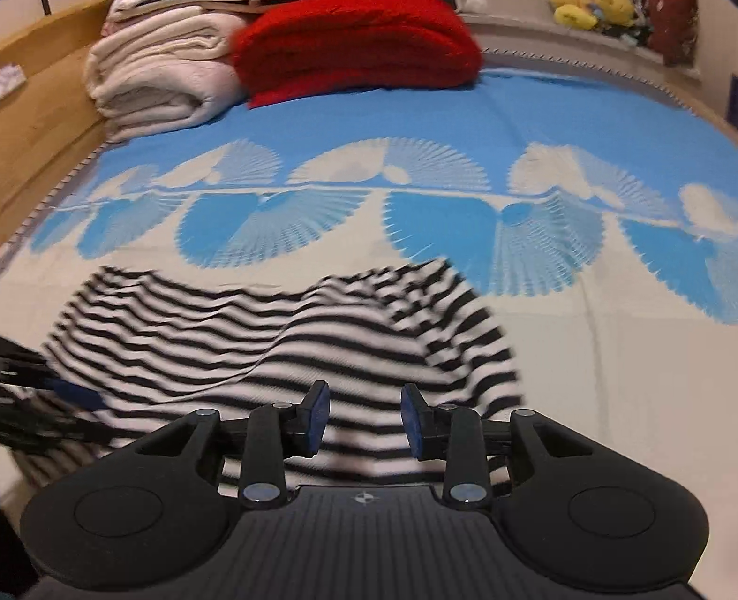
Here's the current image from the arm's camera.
(1) How far does the camera sit from the bedspread at (604, 346), in inches?
Solution: Approximately 9.5 inches.
(2) How far does the camera sit from pixel (497, 283), in inches?
Solution: Approximately 11.9 inches.
(3) How far does the camera sit from pixel (555, 407), in inches?
Solution: Approximately 8.6 inches.
(4) How far does the camera sit from pixel (193, 443), in inches?
Solution: Approximately 2.7 inches.
(5) How far does the camera sit from pixel (198, 218), in inches?
Solution: Approximately 17.5 inches.
(6) How far does the camera sit from pixel (157, 204), in inches?
Solution: Approximately 19.5 inches.
